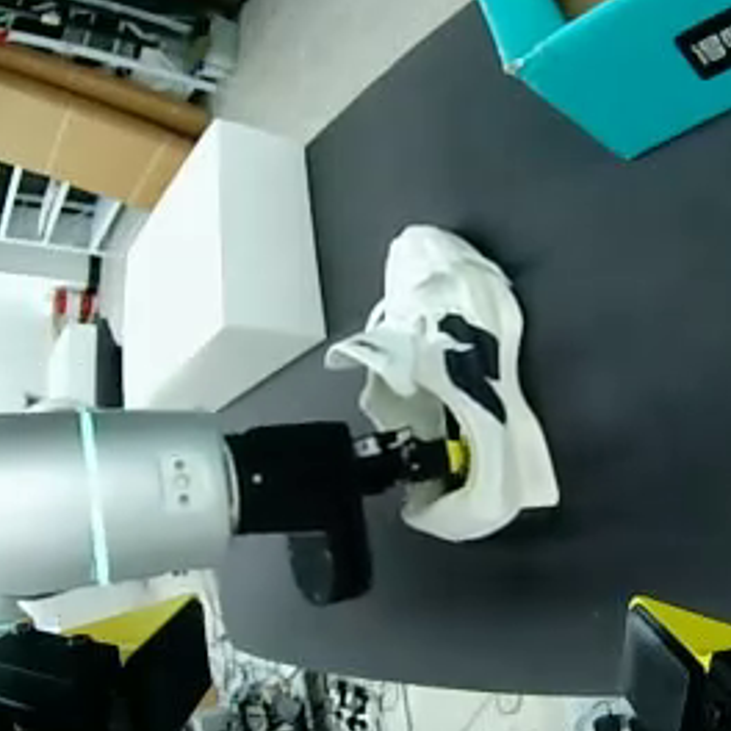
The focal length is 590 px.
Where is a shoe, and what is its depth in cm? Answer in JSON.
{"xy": [436, 350], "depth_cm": 45.1}
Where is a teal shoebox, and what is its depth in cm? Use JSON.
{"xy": [713, 40], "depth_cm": 28.5}
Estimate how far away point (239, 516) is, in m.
0.319
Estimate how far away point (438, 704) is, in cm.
153.5
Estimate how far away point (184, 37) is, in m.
2.915
